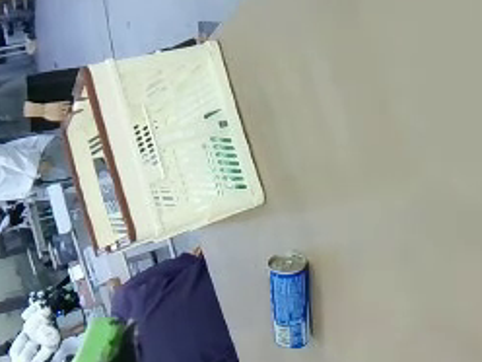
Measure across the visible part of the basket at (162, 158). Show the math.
True size ≈ 25.4 cm
Edge pixels: (131, 60), (182, 231)
Apparent size = √((182 − 131)² + (231 − 60)²) = 178 px
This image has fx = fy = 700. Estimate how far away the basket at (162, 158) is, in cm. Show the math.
Distance = focal length × true size ÷ apparent size = 700 × 25.4 ÷ 178 = 99.9 cm
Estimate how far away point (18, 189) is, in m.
3.56
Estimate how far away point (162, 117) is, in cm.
96.7
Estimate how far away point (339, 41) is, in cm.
73.9
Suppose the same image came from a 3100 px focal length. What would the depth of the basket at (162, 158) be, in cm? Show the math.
Distance = focal length × true size ÷ apparent size = 3100 × 25.4 ÷ 178 = 442.4 cm
